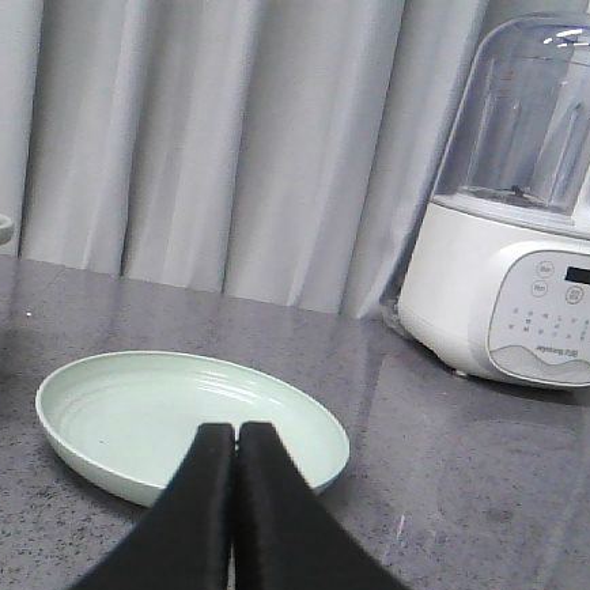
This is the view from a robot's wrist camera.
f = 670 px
Relative to the gripper, is the white plate on the left? True or false? -> true
Please estimate how far the white plate lies ahead of the gripper tips along its pointing axis. A rough figure will do. -> approximately 296 mm
